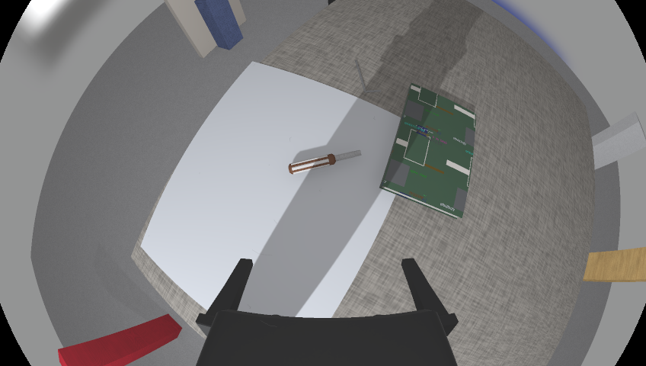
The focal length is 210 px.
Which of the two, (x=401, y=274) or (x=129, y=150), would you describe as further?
(x=129, y=150)

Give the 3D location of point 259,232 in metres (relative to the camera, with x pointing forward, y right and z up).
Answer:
(0.290, -0.090, -0.070)

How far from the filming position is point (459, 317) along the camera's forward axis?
24.5cm

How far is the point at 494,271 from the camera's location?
0.848 ft

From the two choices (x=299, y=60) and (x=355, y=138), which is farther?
(x=299, y=60)

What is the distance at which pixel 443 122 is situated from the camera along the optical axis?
0.305m

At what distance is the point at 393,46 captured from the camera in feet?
1.214

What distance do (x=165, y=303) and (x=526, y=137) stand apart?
1974 mm

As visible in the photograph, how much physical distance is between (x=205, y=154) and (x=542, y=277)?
70.0 centimetres

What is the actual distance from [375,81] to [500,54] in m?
0.441

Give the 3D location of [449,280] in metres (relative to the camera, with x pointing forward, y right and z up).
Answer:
(0.262, 0.191, -0.148)

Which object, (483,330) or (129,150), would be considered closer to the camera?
(483,330)

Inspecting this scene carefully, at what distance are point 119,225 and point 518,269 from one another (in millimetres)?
2288

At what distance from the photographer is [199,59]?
5.103ft

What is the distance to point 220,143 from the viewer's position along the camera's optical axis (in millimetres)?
326

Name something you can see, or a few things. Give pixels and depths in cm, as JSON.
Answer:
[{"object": "screwdriver", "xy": [320, 162], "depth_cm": 29.4}, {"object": "book", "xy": [432, 152], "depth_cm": 29.3}, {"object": "hex key", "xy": [362, 81], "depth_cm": 34.3}]

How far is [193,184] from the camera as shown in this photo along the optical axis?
1.020 feet

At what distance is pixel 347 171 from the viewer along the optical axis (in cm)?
30.7
